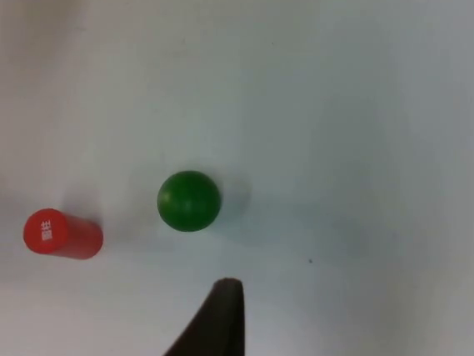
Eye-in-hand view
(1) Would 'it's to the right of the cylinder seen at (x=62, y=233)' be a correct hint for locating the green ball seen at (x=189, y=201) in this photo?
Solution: yes
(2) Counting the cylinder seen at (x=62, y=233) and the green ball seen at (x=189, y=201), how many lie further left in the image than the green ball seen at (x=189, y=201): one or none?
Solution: one
